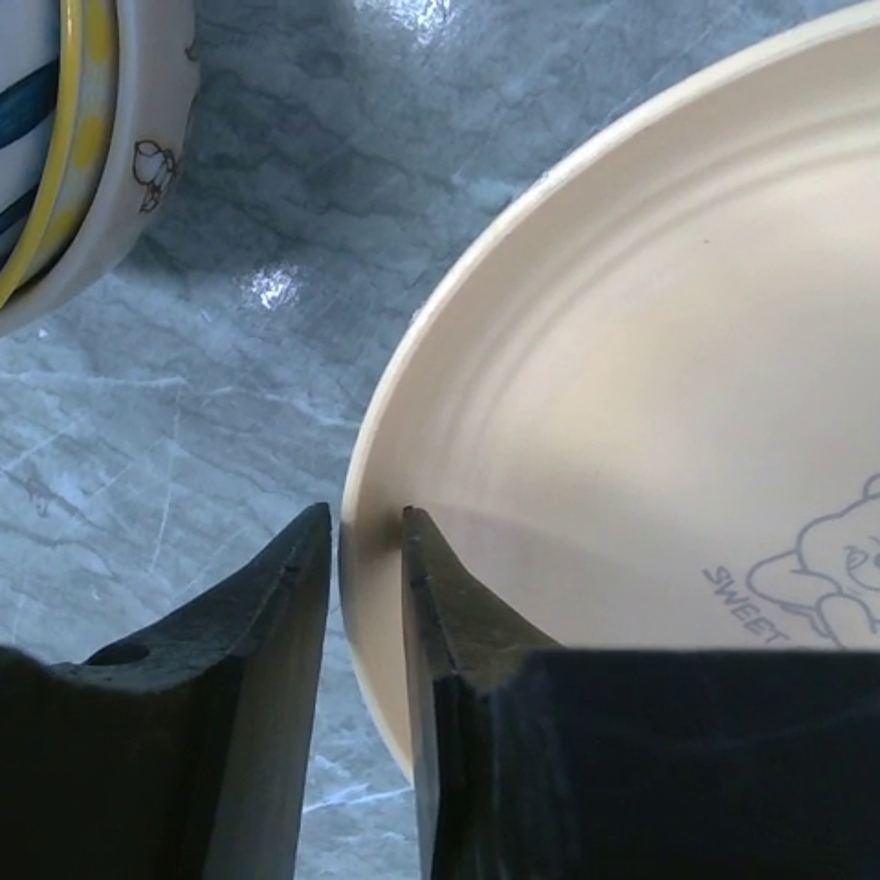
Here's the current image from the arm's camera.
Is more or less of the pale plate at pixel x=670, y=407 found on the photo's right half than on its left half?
more
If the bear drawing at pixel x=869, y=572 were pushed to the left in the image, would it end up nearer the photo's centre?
yes
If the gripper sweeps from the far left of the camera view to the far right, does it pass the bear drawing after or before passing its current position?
after
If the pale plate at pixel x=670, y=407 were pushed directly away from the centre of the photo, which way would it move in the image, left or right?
right
